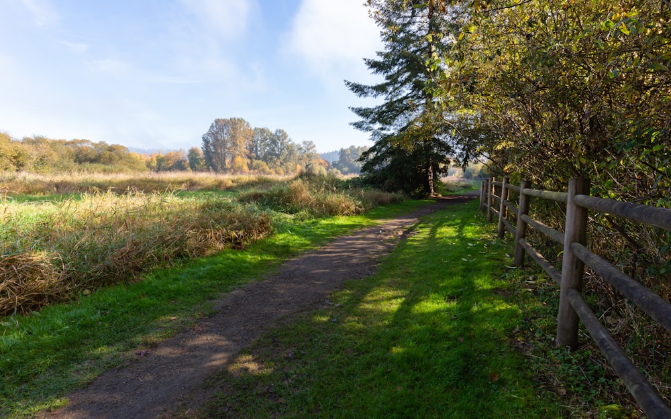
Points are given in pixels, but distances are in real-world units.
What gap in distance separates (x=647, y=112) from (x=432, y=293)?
309 cm

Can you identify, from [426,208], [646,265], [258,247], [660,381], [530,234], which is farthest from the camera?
[426,208]

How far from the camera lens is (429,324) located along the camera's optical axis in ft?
11.5

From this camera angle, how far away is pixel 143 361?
302cm

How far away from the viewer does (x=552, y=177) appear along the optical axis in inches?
181

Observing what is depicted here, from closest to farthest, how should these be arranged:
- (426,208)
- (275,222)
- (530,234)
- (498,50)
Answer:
(498,50) → (530,234) → (275,222) → (426,208)

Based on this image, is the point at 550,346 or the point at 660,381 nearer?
the point at 660,381

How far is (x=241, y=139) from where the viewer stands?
72.4m

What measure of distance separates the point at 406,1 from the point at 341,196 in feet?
30.2

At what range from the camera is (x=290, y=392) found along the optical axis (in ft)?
8.32

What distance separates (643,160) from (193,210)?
774 centimetres

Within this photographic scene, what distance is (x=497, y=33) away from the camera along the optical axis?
440 centimetres

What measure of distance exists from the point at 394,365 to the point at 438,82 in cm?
381

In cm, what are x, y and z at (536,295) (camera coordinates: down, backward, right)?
(115, -389, 268)

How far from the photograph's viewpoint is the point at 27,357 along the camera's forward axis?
2910 millimetres

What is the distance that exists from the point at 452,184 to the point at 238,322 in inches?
1808

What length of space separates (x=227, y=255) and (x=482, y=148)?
679cm

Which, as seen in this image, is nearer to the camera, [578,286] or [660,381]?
[660,381]

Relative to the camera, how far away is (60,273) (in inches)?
161

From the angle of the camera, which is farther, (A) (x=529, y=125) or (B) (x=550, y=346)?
(A) (x=529, y=125)

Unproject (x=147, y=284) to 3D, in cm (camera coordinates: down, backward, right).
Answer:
(119, -464, -299)

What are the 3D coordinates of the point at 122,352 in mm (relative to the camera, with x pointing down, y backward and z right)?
(1538, -3143, -2292)

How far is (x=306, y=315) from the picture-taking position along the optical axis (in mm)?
4008
